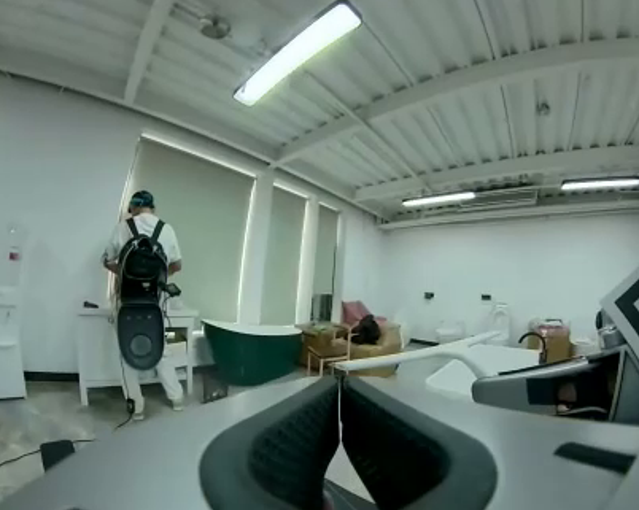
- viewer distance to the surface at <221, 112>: 253.8 centimetres
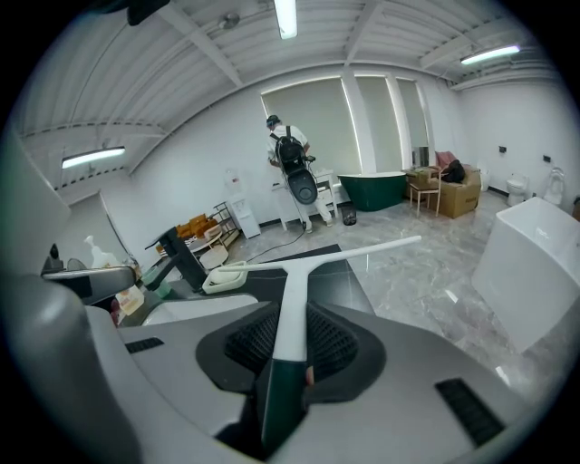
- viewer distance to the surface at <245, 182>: 272.4 centimetres
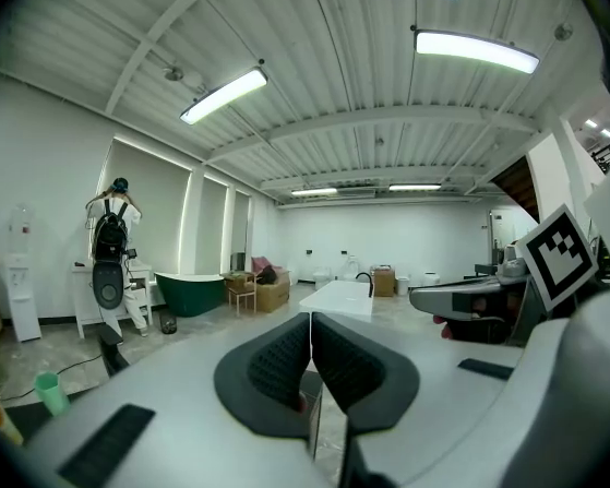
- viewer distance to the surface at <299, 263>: 567.9 centimetres
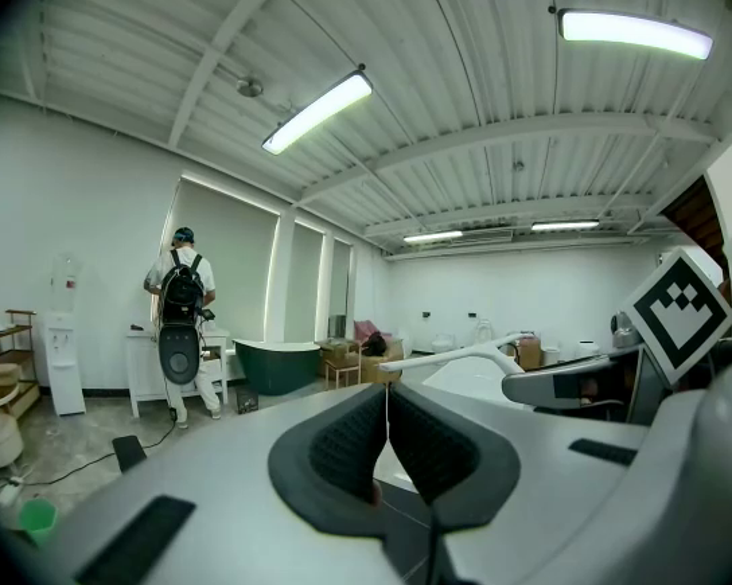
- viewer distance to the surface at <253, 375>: 241.5 centimetres
